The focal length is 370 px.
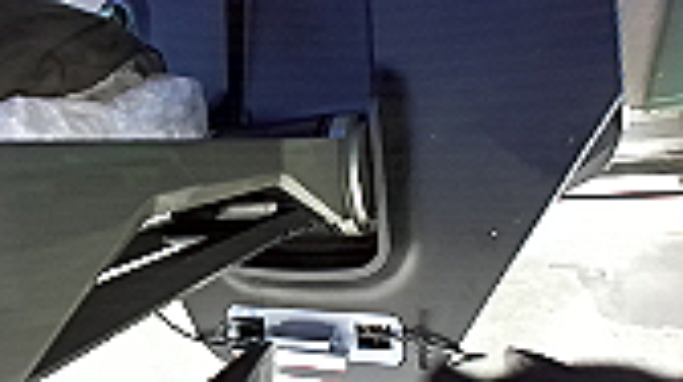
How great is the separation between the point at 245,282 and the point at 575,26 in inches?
18.03

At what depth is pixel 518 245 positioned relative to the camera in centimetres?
36.4

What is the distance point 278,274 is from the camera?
17.08 inches

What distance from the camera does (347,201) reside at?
0.34m

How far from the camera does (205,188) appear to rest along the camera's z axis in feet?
0.62

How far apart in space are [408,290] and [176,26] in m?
0.44

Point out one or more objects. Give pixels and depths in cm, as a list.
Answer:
- trash bag [103,107]: 27.2 cm

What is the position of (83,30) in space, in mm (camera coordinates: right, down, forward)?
(-186, -116, 265)

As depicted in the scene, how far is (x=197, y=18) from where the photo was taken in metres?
0.47

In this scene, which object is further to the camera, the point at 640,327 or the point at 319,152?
the point at 640,327

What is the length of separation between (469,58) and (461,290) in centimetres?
23.7

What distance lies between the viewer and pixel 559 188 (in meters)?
0.35

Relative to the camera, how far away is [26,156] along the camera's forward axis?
0.10 metres

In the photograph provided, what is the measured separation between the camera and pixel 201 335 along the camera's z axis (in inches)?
20.56

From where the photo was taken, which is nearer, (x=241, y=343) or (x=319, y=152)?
(x=319, y=152)

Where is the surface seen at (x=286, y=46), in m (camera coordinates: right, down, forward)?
(-0.067, -0.180, 0.458)

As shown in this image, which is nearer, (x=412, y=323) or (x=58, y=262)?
(x=58, y=262)

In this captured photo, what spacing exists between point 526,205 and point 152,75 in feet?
1.19
